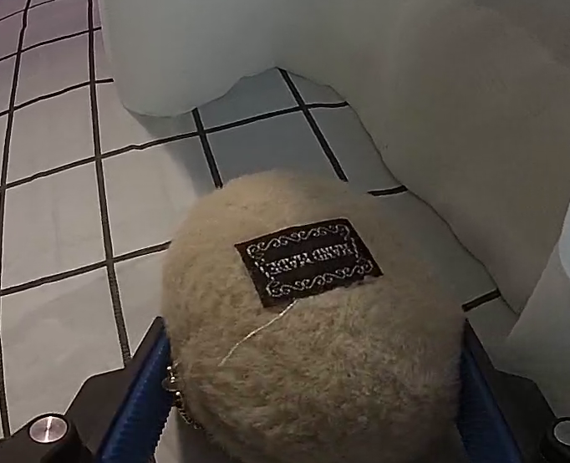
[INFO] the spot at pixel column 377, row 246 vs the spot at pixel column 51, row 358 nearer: the spot at pixel column 377, row 246
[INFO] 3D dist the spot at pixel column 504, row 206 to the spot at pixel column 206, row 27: 111 mm
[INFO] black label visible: yes
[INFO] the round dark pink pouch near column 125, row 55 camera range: not in frame
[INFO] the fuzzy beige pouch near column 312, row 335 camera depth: 96 mm
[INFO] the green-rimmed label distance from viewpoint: no green-rimmed label visible
